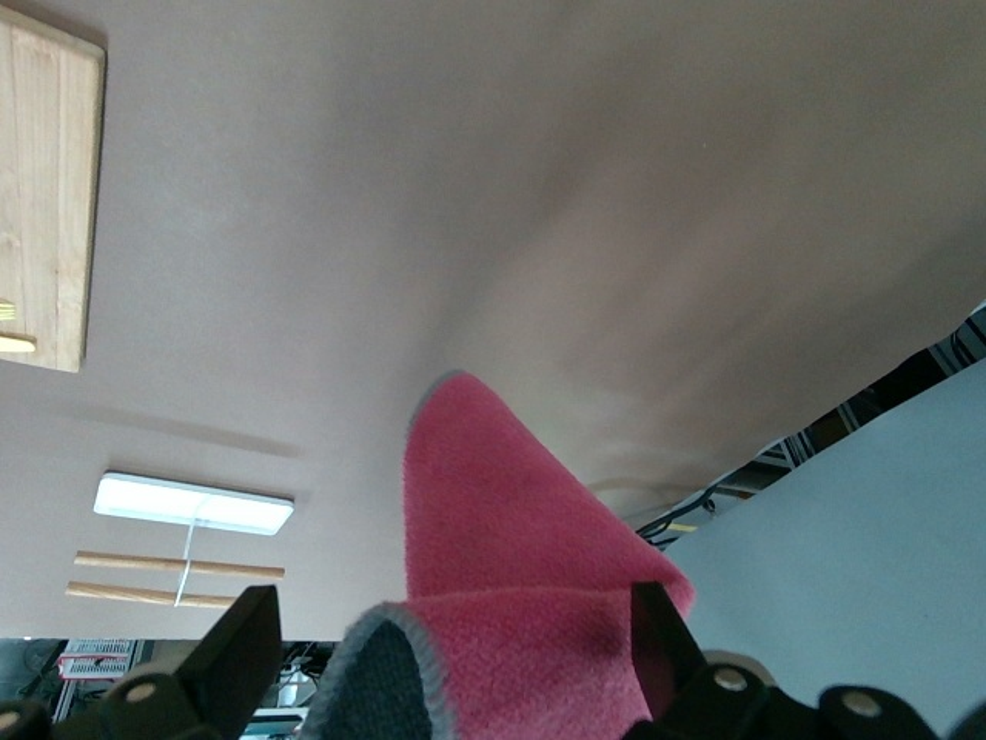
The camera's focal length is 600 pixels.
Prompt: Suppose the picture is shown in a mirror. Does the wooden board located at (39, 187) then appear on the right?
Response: yes

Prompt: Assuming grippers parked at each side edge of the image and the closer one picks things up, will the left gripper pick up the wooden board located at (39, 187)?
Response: yes

